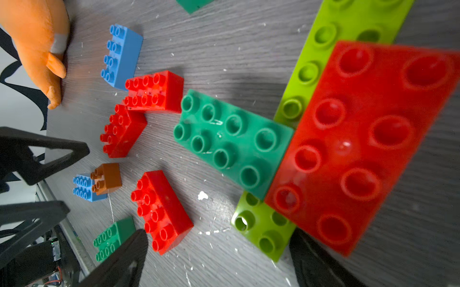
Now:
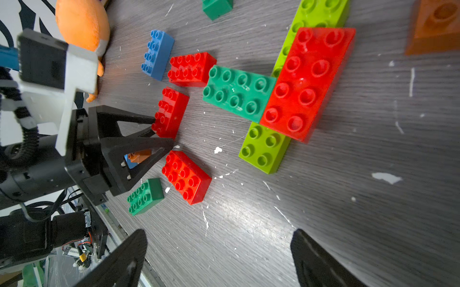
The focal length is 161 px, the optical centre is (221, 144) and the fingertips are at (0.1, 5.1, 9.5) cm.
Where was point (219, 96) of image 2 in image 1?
[199, 143]
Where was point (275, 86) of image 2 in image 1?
[292, 146]
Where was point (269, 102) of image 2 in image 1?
[283, 172]
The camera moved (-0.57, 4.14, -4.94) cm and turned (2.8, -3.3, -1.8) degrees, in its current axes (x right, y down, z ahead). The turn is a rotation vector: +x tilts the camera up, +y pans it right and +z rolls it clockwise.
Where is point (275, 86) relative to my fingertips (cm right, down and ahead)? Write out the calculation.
In image 1: (292, 146)
Lens distortion: small
With the camera's turn undone = (292, 146) rotated by (-2.8, 3.3, 1.8) degrees = (303, 156)
Parallax in y = 156 - 86 = 70 px
Pixels from centre = 156 - 144 = 12 px
Depth = (focal length × move down - pixels from centre × move ahead) / parallax = (161 × 4.14 - 12 × (-4.94)) / 70 = (666.54 - (-59.28)) / 70 = 725.82 / 70 = 10.4 cm
Right of the camera ≈ 3.5 cm
Down from the camera ≈ -3.5 cm
Offset = (right, down, depth) - fingertips = (3.5, -3.5, 10.4) - (0.1, 5.1, 9.5) = (3.4, -8.6, 0.9) cm
Would closing now pinch that exact spot? no
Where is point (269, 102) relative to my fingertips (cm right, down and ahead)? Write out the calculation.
In image 1: (283, 172)
Lens distortion: small
With the camera's turn undone = (283, 172) rotated by (-2.8, 3.3, 1.8) degrees = (294, 183)
Parallax in y = 183 - 102 = 81 px
Pixels from centre = 183 - 144 = 39 px
Depth = (focal length × move down - pixels from centre × move ahead) / parallax = (161 × 4.14 - 39 × (-4.94)) / 81 = (666.54 - (-192.66)) / 81 = 859.2 / 81 = 10.6 cm
Right of the camera ≈ 3.2 cm
Down from the camera ≈ -2.6 cm
Offset = (right, down, depth) - fingertips = (3.2, -2.6, 10.6) - (0.1, 5.1, 9.5) = (3.1, -7.7, 1.1) cm
Would closing now pinch that exact spot? no
